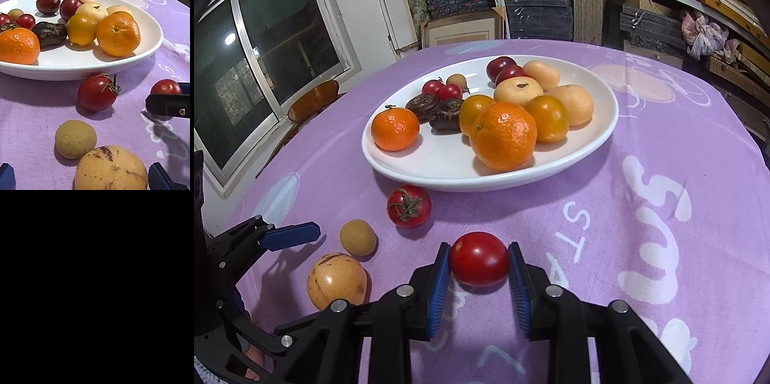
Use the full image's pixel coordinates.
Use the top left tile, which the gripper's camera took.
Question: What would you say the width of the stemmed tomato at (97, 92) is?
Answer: 3.5 centimeters

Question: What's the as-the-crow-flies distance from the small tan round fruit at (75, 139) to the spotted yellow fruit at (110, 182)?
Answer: 4.1 centimeters

